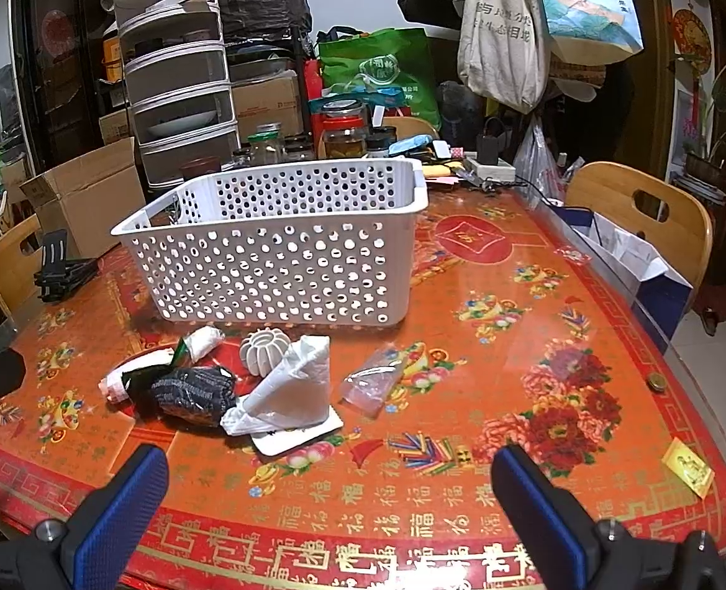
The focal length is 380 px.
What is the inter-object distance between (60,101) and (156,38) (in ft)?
2.160

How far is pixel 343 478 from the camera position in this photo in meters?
0.229

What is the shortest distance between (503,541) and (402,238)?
0.745ft

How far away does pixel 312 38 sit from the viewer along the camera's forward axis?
4.149ft

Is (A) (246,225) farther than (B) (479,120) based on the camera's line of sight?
No

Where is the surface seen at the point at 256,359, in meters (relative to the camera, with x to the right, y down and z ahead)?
(-0.086, 0.052, 0.295)

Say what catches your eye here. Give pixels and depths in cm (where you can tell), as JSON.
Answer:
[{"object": "flat white card", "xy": [300, 439], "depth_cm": 24.7}, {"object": "ribbed pale pumpkin-shaped ball", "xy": [266, 349], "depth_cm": 29.3}, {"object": "crumpled white plastic bag", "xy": [290, 387], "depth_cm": 22.6}, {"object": "small clear plastic pouch", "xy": [371, 384]}]

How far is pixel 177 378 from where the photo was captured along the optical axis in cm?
25.5

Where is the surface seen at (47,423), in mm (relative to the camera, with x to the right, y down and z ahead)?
(-304, 117, 260)

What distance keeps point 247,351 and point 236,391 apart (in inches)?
1.42

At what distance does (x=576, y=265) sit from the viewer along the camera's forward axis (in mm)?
464

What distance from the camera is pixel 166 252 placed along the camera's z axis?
31.7cm

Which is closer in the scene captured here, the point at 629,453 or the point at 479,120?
the point at 629,453

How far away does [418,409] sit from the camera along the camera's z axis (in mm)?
277

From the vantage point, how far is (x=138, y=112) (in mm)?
660

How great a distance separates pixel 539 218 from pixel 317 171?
39.6 centimetres

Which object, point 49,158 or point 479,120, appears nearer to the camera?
point 49,158

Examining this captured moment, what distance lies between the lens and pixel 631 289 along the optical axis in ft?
1.642
